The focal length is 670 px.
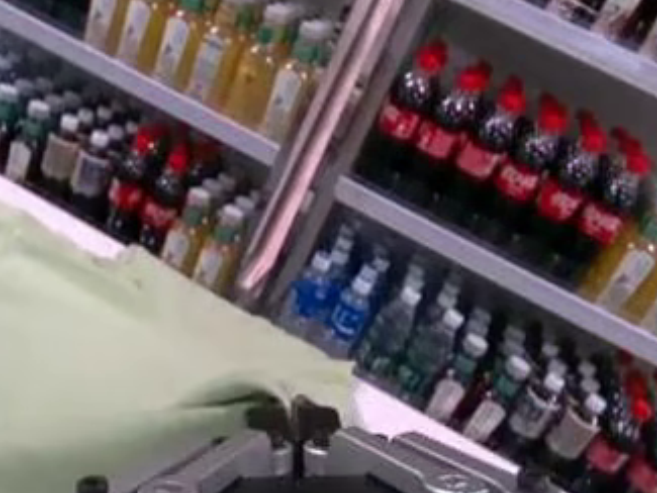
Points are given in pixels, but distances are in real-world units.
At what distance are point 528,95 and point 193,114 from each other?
62.2cm

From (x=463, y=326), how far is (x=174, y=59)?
2.265 feet

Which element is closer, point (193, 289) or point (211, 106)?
point (193, 289)

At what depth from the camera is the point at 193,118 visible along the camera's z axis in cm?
114.3

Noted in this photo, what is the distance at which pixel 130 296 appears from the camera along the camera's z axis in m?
0.406

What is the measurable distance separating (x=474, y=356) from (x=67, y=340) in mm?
897

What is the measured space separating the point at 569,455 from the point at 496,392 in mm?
163

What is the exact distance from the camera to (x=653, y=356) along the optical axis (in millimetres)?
1084

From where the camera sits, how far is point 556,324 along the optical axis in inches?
52.75

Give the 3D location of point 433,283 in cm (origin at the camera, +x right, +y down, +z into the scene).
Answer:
(19.6, 7.2, 129.5)

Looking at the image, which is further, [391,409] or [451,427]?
[451,427]

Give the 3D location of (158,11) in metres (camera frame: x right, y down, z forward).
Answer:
(-0.290, -0.399, 1.133)

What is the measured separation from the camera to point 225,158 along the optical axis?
1.353m

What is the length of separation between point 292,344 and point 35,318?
160 millimetres

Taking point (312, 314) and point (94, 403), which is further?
point (312, 314)

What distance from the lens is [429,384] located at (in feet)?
3.909

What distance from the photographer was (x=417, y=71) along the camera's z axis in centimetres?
107.4

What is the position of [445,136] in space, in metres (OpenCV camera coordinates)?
(0.183, -0.174, 1.091)

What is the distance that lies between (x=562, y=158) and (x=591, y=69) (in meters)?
0.292

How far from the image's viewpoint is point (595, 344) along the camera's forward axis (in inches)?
51.89

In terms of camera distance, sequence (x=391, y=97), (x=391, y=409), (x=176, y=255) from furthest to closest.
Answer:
(x=176, y=255) > (x=391, y=97) > (x=391, y=409)

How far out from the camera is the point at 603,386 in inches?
47.70

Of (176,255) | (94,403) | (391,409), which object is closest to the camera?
(94,403)
